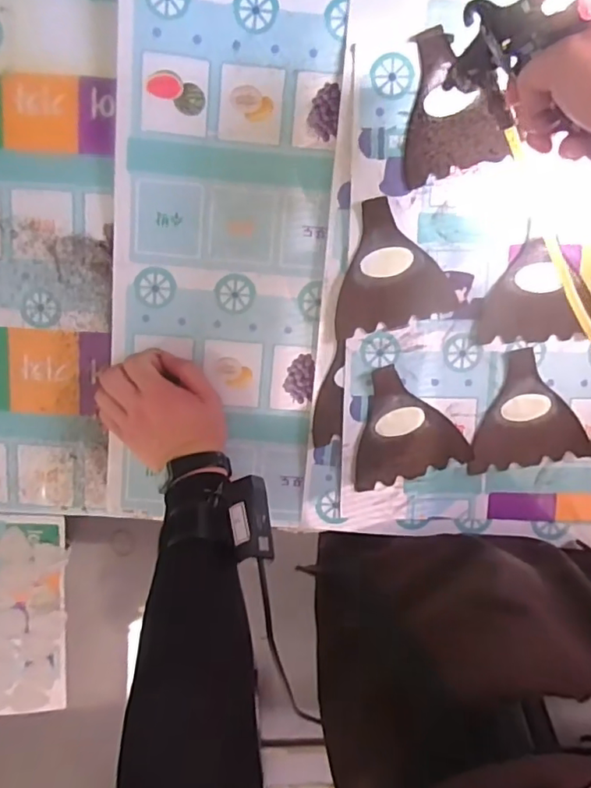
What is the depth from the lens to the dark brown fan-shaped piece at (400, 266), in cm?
51.9
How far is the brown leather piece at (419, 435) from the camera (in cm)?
55.2
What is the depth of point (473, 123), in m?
0.490
